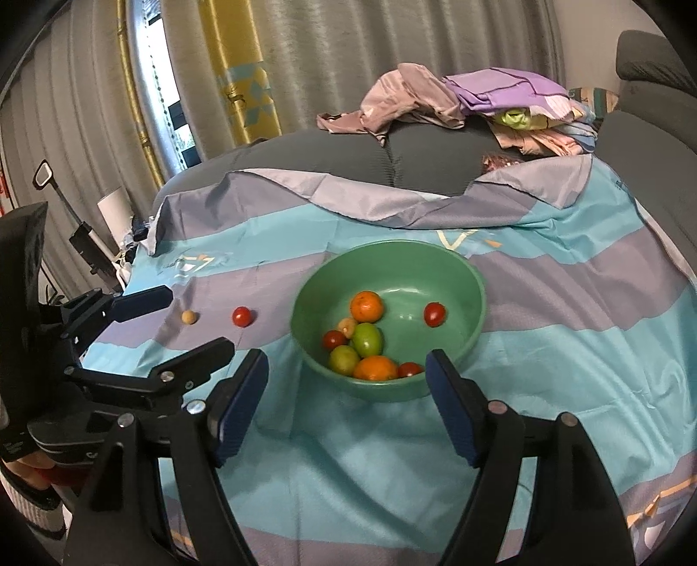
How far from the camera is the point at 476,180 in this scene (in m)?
0.496

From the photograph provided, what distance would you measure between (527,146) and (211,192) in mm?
795

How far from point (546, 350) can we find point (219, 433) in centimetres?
33.7

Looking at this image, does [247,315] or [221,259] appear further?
[221,259]

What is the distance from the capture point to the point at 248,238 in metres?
0.610

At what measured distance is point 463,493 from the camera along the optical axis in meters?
0.158

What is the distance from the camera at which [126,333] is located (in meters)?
0.421

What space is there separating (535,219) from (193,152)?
138.9 cm

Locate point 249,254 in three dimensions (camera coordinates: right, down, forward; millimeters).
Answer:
(-216, -68, 548)

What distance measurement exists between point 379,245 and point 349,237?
0.180 meters

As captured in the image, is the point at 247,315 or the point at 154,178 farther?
the point at 154,178

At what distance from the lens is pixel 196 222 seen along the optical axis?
0.668 m

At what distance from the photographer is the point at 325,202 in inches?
22.79

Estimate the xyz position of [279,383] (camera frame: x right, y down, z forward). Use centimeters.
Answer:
(-7.6, 10.5, 26.7)

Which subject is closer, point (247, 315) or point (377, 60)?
point (247, 315)

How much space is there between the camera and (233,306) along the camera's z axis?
0.423 meters

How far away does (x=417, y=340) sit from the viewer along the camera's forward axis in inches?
12.02

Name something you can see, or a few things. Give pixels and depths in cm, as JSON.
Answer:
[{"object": "grey couch", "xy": [331, 166], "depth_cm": 58.9}, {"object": "red tomato", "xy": [242, 316], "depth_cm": 37.4}, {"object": "green bowl", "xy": [473, 301], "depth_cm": 26.6}, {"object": "small yellow fruit", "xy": [188, 317], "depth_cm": 40.6}, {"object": "striped cloth", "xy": [566, 348], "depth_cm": 24.4}]
